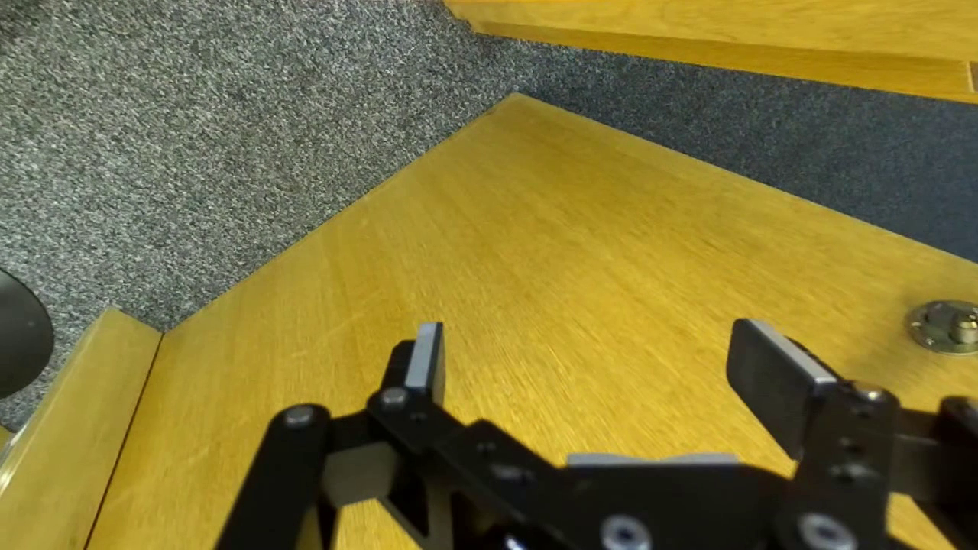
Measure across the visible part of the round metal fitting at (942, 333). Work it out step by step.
Actual size ≈ 3.6 cm
Edge pixels: (942, 299), (942, 353)
Apparent size = 353 − 299 = 54 px
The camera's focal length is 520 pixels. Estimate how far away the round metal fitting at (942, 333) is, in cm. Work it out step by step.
Distance from the camera = focal length × actual size ÷ apparent size = 520 × 3.6 ÷ 54 = 34.7 cm
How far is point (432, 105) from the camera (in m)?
1.092
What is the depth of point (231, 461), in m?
0.667
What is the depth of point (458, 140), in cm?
109.0
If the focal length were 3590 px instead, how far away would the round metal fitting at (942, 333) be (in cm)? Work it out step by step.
Distance from the camera = focal length × actual size ÷ apparent size = 3590 × 3.6 ÷ 54 = 239.3 cm
